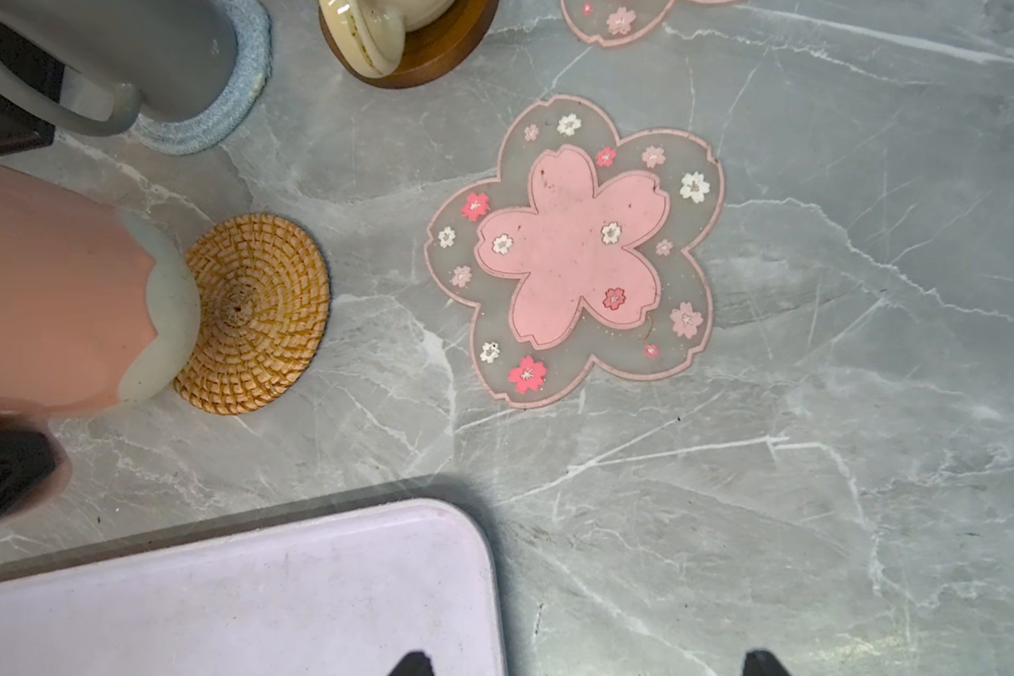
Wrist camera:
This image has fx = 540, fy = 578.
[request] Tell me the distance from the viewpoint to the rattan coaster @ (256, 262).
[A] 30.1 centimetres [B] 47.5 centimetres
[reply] A
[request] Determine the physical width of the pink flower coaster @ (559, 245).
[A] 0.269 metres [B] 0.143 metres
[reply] B
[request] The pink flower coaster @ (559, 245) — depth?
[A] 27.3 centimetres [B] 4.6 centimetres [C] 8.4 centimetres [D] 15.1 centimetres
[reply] A
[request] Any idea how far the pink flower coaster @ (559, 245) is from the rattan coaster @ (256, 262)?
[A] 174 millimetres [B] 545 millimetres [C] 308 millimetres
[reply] A
